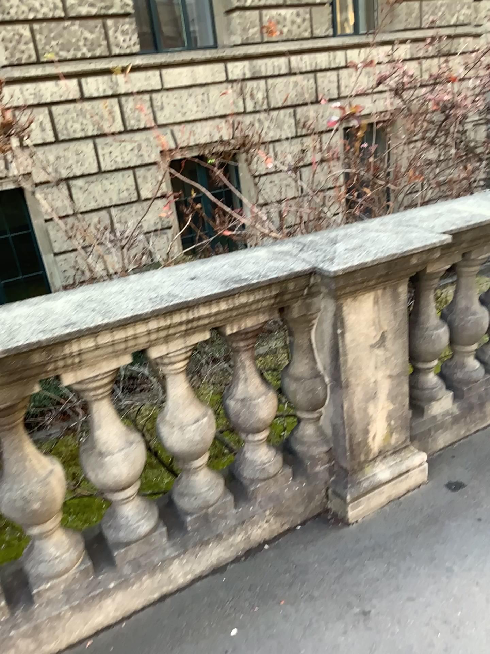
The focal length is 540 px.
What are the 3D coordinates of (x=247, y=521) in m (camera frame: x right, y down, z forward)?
(0.01, 0.73, 1.96)

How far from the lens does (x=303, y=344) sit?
196 cm

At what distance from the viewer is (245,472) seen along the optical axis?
197cm

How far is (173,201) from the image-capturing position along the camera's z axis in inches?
93.0

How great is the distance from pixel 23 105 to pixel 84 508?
1.52 meters

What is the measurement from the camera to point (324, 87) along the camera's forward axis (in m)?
3.22

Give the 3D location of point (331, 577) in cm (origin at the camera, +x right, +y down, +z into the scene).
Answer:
(30, 88, 185)

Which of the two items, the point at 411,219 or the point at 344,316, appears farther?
the point at 411,219

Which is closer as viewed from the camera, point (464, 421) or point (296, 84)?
point (464, 421)

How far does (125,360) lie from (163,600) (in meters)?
0.88

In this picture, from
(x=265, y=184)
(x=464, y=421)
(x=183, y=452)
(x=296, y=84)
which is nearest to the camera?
(x=183, y=452)

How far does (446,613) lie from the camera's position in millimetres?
1688

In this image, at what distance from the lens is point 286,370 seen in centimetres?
204

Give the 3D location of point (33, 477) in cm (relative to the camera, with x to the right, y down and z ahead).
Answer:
(-60, 45, 153)

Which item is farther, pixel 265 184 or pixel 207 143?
pixel 265 184

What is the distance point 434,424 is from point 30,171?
1.96 m

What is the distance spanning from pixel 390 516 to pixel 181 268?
1257 millimetres

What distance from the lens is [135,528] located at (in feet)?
5.77

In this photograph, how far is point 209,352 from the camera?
2.60 meters

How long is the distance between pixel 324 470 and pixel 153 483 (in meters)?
0.68

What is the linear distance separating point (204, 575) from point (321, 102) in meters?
2.50

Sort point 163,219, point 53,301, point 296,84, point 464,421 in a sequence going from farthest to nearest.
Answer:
point 296,84 > point 464,421 > point 163,219 > point 53,301

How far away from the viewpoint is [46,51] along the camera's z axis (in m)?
1.94
